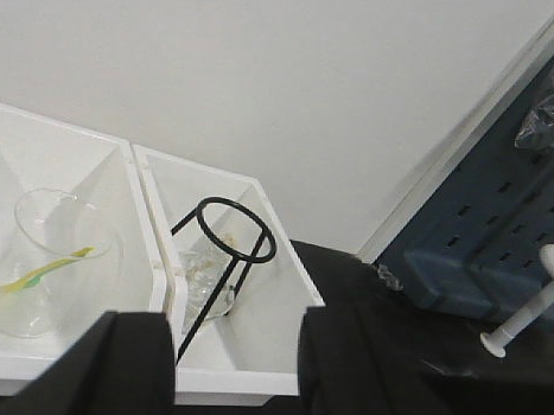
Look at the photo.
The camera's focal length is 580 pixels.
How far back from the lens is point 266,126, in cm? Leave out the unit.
68.7
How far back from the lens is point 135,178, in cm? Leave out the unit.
51.6
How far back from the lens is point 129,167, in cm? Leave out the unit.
52.5
